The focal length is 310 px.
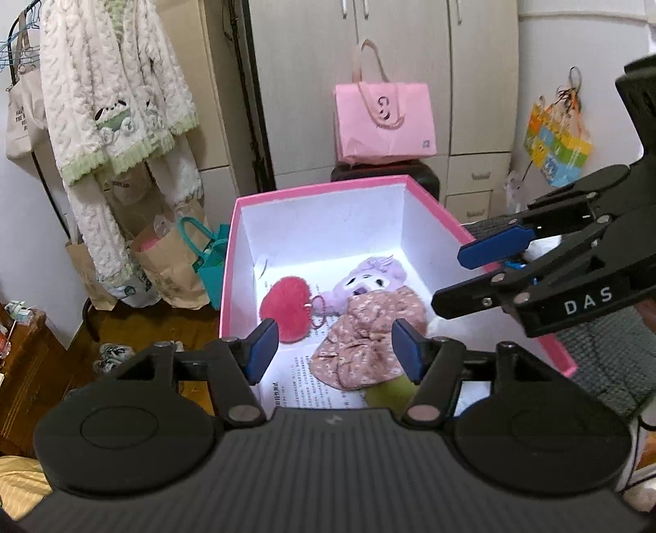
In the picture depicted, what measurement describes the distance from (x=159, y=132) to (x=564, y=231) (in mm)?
1009

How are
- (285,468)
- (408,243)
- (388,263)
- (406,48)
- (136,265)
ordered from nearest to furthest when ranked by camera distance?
(285,468)
(388,263)
(408,243)
(406,48)
(136,265)

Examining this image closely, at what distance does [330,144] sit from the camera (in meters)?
1.035

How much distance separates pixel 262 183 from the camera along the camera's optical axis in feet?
3.863

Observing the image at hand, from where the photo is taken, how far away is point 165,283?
96.8 cm

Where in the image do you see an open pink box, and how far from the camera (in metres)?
(316,188), 0.338 metres

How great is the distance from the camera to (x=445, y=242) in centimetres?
28.4

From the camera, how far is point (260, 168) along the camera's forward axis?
1.288 metres

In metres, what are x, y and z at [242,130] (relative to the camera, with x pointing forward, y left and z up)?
(1.172, 0.373, 0.520)

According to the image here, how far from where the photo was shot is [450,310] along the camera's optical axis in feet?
0.492

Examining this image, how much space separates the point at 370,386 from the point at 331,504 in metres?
0.194

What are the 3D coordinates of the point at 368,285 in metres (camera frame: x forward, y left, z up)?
(0.303, -0.037, -0.031)

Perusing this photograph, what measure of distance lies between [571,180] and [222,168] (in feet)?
4.264

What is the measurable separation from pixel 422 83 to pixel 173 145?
0.860 meters

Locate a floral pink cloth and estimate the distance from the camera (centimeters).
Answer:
(360, 332), 24.1 centimeters

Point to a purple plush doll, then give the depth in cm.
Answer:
[364,278], 31.2 cm

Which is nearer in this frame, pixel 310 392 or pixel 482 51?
pixel 310 392

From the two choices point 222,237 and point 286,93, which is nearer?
point 286,93

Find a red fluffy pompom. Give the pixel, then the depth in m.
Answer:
(287, 307), 0.285 m

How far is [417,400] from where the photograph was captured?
6.5 centimetres

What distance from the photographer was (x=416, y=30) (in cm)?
81.8
